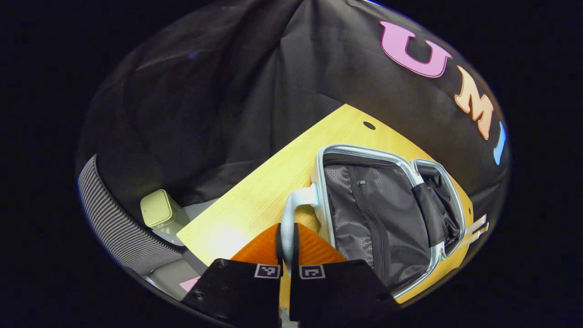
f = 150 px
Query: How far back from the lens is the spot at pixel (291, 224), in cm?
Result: About 12.6 cm
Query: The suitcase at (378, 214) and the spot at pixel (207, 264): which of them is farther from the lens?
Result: The suitcase at (378, 214)
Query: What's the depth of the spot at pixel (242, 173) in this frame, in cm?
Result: About 86.4 cm
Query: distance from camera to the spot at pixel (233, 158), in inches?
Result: About 31.2 in
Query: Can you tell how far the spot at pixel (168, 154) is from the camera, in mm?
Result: About 436 mm
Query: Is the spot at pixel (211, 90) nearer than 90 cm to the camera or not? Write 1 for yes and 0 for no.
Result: 1
